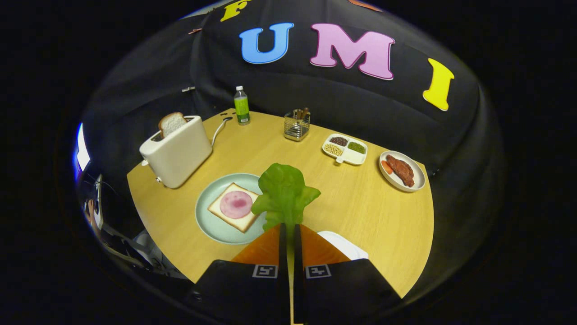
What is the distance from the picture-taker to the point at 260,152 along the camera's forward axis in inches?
19.38

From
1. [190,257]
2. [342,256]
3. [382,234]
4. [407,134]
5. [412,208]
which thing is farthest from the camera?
[407,134]

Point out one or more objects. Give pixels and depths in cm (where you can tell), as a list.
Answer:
- white tray [344, 245]: 24.2 cm
- pale green plate [212, 225]: 26.6 cm
- cream toaster [177, 155]: 31.6 cm
- round wooden counter [360, 211]: 31.6 cm
- bright green ruffled lettuce leaf [285, 194]

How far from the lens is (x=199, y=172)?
40.7cm

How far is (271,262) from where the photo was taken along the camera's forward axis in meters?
0.08

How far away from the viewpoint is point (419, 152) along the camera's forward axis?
515 millimetres

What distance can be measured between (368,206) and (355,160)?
18.3 cm

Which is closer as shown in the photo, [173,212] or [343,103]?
[173,212]

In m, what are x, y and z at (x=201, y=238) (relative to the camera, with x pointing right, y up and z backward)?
(-0.203, -0.178, -0.248)

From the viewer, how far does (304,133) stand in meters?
0.55

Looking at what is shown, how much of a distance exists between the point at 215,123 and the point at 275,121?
1.064ft

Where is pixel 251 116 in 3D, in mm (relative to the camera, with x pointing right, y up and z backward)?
(-225, 323, -734)

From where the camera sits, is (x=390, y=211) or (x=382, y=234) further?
(x=390, y=211)

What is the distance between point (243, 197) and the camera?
12.07 inches

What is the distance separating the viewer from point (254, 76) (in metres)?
0.62

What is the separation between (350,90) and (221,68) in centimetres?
77.5

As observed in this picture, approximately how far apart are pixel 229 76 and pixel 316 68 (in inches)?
20.93

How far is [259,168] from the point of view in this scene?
434 millimetres
